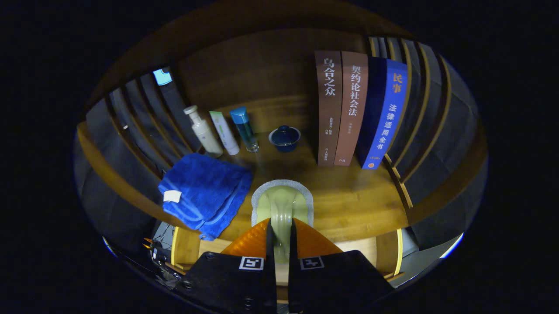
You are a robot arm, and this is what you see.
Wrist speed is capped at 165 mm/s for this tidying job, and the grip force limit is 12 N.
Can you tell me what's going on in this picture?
A gripper with orange fingers is in front of a wooden shelf that holds upright books, a few bottles and tubes, a small dark pot and a crumpled blue cloth.
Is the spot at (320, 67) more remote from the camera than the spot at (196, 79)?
No
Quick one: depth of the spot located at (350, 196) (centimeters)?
25.1 centimeters
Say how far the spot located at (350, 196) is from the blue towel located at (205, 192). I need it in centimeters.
27.2 centimeters
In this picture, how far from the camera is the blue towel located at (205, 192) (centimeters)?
22.8 centimeters
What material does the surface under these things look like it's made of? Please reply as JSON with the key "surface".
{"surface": "wood"}
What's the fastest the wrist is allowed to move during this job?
The wrist may move at up to 165 mm/s.
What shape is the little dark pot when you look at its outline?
Round
